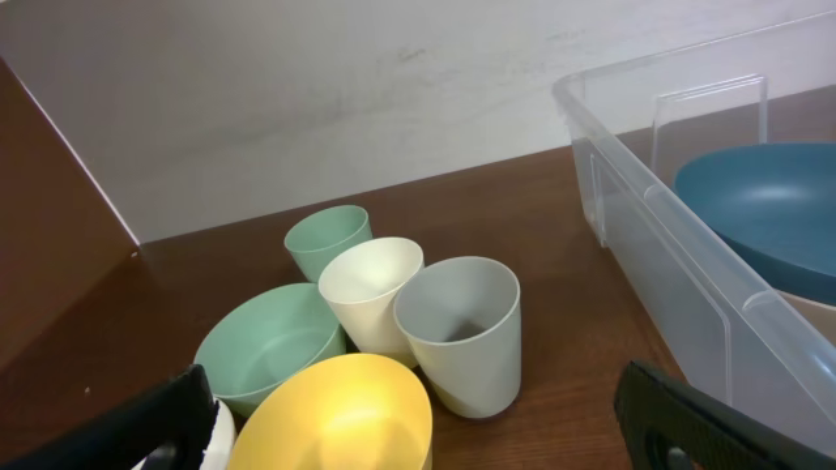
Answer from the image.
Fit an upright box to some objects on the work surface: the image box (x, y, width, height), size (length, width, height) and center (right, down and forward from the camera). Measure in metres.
- gray cup: [394, 257, 127, 161]; [0.073, 0.073, 0.085]; [0.034, 0.071, 0.269] m

